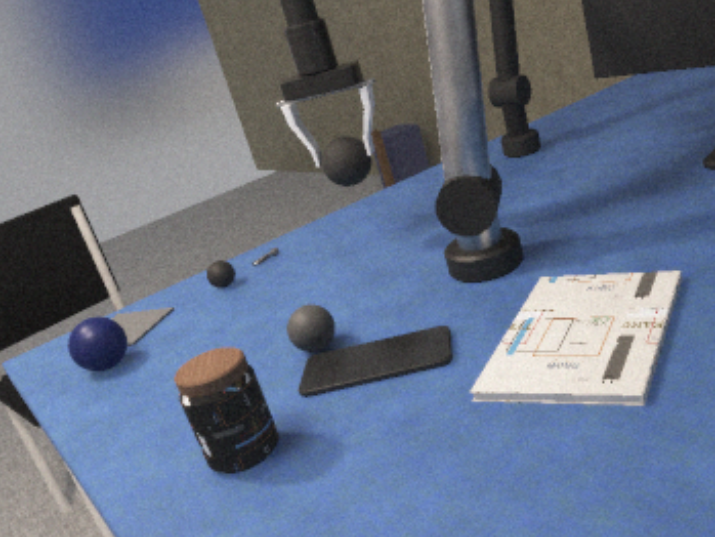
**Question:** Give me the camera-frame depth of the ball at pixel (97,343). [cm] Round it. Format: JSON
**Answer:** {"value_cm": 99}

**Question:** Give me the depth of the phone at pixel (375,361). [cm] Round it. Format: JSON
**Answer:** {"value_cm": 82}

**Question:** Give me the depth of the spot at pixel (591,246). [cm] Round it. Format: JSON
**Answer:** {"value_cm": 94}

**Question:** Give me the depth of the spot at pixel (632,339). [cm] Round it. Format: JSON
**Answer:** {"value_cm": 71}

